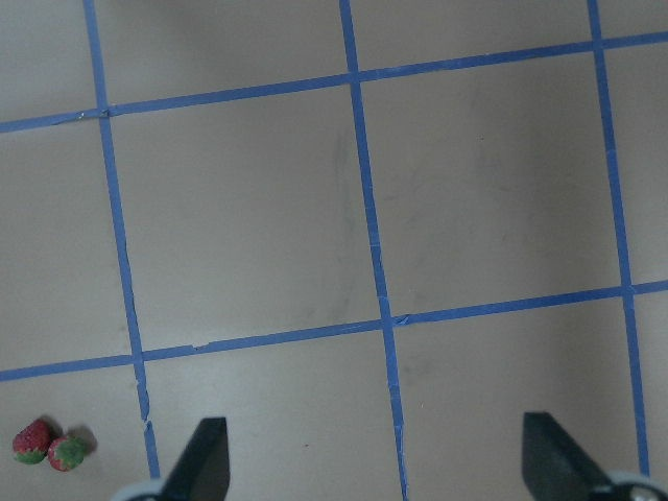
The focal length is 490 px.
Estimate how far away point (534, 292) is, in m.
0.471
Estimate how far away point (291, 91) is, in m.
0.461
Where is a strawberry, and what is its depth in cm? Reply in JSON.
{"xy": [68, 449], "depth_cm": 45.0}
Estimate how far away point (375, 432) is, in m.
0.476
